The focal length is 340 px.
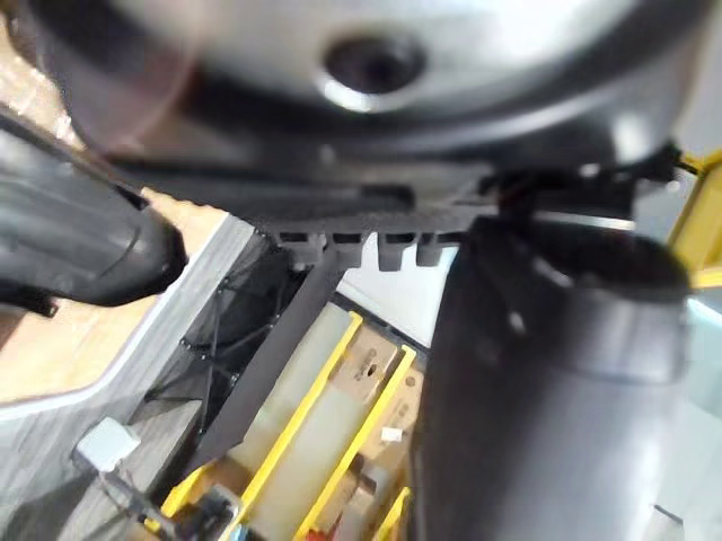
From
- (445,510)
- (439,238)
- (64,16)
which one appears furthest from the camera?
(439,238)

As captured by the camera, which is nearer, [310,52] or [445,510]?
[310,52]

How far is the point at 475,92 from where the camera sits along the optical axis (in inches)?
1.81

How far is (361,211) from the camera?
0.071 meters

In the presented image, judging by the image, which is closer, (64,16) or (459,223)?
(64,16)

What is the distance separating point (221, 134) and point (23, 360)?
0.494 meters

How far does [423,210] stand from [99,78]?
0.055 meters

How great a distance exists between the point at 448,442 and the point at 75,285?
447mm

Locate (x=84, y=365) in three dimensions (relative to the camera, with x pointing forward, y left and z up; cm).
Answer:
(46.0, 40.1, -10.7)

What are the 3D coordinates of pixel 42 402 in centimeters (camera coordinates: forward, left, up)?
(42.7, 43.1, -14.9)

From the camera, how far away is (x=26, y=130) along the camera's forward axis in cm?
25.8

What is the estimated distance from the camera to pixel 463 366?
6.1cm

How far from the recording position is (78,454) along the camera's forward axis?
1.463 metres

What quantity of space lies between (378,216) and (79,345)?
52.9 centimetres

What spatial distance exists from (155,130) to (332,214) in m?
0.033

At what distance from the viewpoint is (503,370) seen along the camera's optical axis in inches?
2.11

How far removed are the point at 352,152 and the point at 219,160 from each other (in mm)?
22

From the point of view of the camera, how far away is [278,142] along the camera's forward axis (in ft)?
0.171

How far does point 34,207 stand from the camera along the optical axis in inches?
10.96

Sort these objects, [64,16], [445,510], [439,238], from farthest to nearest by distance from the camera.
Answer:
[439,238] → [445,510] → [64,16]

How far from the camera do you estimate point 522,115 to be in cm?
4.7

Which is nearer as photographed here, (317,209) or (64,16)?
(64,16)

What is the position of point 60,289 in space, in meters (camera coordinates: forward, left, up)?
(0.345, 0.326, -0.001)
